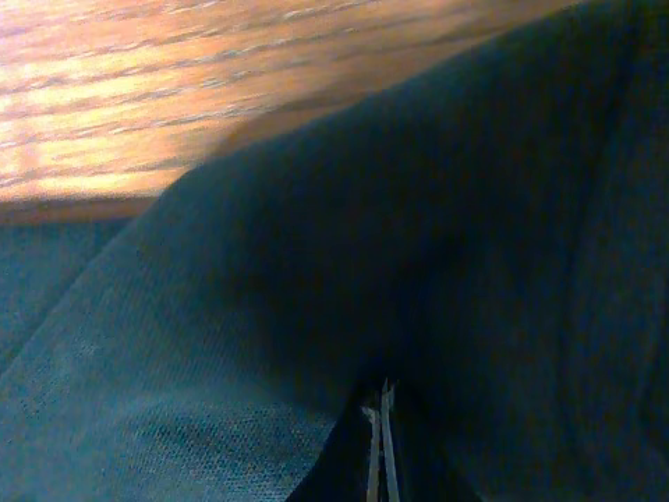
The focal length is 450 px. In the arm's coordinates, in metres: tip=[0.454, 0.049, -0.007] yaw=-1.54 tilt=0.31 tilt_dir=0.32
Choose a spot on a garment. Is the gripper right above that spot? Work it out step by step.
Garment: at (432, 241)
Going straight down, the gripper lands at: (378, 407)
Error right in the image ~ 0.011 m
Error up in the image ~ 0.037 m
Image right, in the arm's axes = (cos(yaw), sin(yaw)) = (cos(-1.54), sin(-1.54)) = (0.031, -1.000)
Image up, in the arm's axes = (-sin(yaw), cos(yaw)) = (1.000, 0.031)
Move = error right * image right + error up * image up = 0.011 * (0.031, -1.000) + 0.037 * (1.000, 0.031) = (0.037, -0.010) m
Target = tip + move = (0.454, 0.049) + (0.037, -0.010) = (0.491, 0.039) m
Length of the move = sqrt(0.037**2 + (-0.010)**2) = 0.038 m
Lined up (within 0.02 m)? 0.038 >= 0.02, so no
